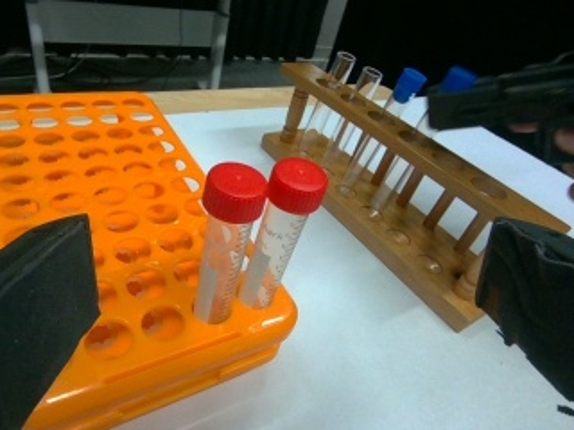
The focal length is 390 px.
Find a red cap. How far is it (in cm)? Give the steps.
Location: (234, 183)
Endpoints: (206, 188), (264, 198)
Size in pixels = sqrt((264 - 206)**2 + (198 - 188)**2) = 59 px
Actual size ~ 1.9 cm
Depth = focal length * actual size / size in pixels = 390 * 1.9 / 59 = 12.6 cm
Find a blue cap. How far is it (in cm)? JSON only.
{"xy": [411, 79], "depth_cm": 26.1}
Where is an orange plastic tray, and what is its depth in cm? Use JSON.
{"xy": [81, 153], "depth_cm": 24.8}
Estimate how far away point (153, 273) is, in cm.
18.4
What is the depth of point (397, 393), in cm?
21.4
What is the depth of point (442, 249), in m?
0.297
